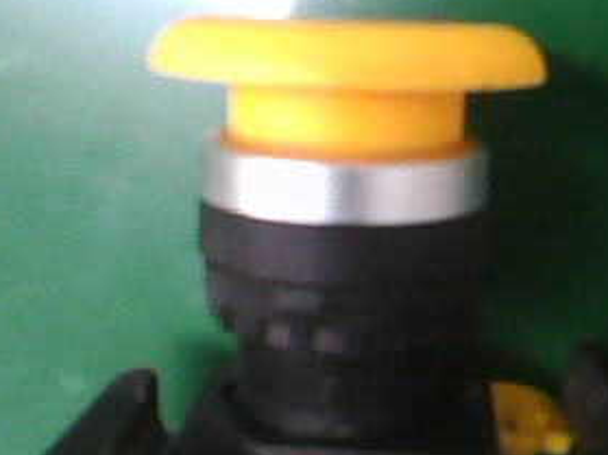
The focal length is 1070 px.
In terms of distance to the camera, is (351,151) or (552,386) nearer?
(351,151)

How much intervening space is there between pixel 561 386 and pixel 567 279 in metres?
0.013

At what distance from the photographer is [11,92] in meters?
0.131

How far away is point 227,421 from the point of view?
101 millimetres

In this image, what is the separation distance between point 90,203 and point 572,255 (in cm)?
5.8

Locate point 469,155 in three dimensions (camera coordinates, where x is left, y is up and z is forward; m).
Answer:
(-0.016, 0.007, 0.100)

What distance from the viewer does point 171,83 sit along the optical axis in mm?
128

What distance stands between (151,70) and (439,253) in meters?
0.048

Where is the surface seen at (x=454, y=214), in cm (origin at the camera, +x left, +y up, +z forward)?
(-1.4, 0.1, 9.8)

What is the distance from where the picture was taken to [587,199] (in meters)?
0.124

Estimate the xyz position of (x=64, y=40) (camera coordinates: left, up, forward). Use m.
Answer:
(0.029, 0.023, 0.129)

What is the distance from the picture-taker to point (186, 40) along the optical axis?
9.6 cm

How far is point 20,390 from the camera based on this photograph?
0.138m

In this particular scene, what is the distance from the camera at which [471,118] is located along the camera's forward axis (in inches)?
4.89

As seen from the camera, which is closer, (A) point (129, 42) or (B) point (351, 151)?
(B) point (351, 151)

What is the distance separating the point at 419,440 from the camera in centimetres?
10.0

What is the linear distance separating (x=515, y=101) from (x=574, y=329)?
0.028 m

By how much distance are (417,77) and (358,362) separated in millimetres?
26

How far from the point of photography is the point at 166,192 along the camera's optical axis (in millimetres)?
131

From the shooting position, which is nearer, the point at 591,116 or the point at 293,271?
the point at 293,271
